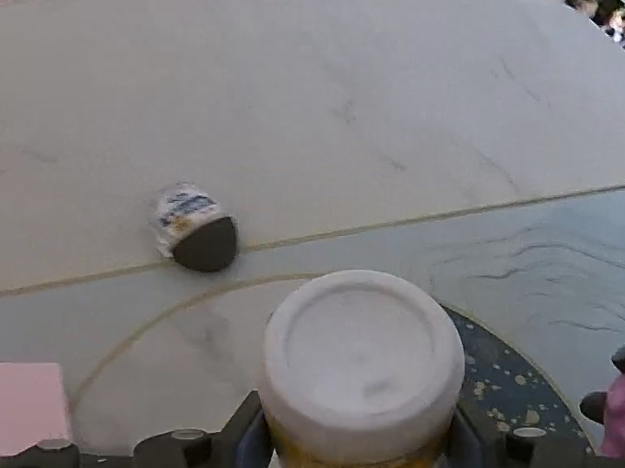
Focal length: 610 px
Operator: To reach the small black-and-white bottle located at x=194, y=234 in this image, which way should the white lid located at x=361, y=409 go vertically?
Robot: up
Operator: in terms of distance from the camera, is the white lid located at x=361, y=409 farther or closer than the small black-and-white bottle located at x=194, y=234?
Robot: closer
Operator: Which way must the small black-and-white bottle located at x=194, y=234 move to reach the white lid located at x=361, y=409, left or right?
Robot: right
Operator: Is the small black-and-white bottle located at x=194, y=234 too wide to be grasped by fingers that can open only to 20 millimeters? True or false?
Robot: true
